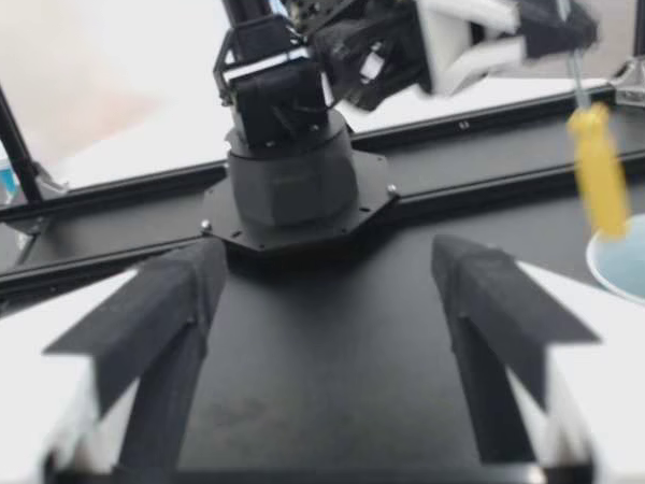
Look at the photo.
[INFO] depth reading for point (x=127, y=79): 32.1 inches
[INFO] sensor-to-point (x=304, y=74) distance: 23.6 inches
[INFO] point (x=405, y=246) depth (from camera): 25.5 inches
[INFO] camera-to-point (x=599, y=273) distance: 16.3 inches
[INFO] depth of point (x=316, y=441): 18.0 inches
